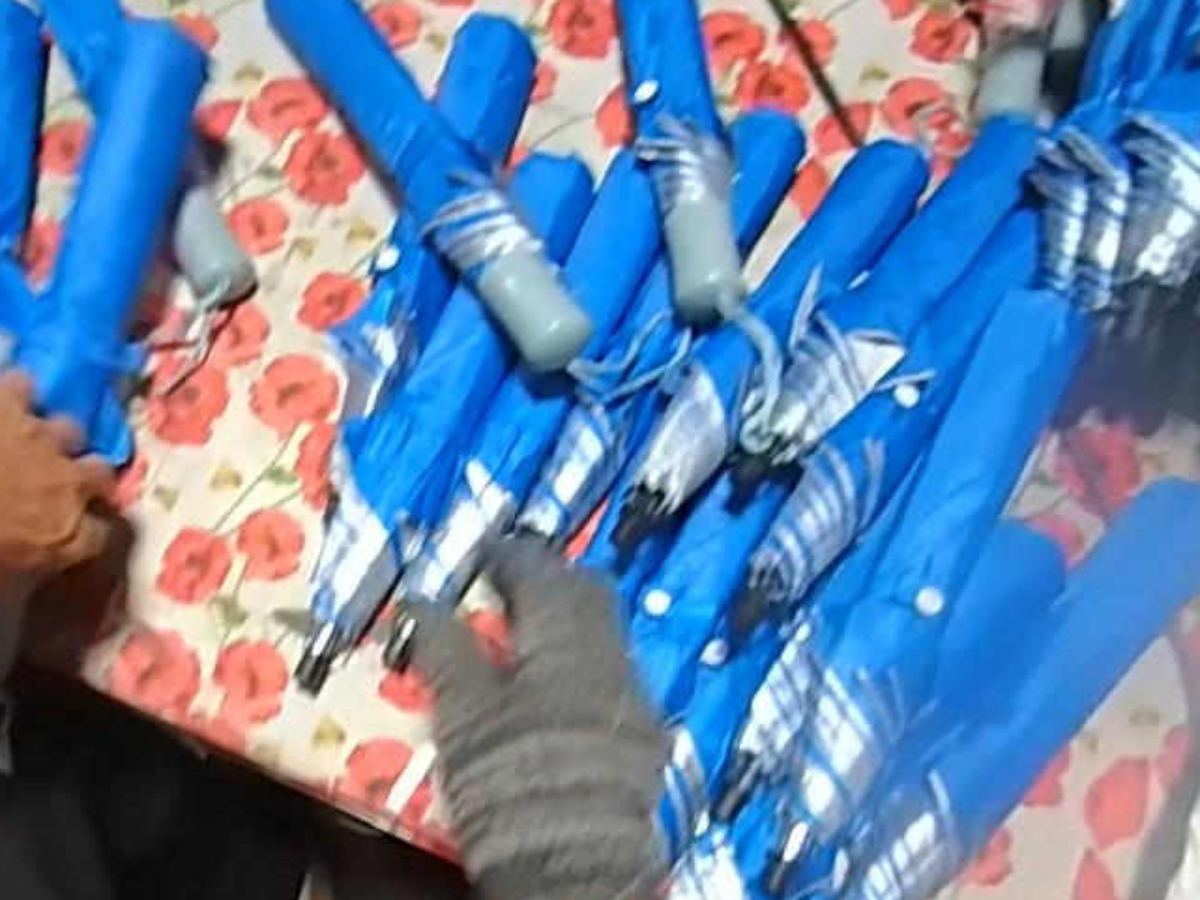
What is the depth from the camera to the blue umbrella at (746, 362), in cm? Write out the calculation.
Edge pixels: (908, 144), (609, 543)
Physical size across the line of sight ~ 26.9 cm
Size in the image = sqrt((908 - 609)**2 + (543 - 144)**2) = 499 px
Focal length ~ 1080 px
Depth = focal length * physical size / size in the image = 1080 * 26.9 / 499 = 58.2 cm
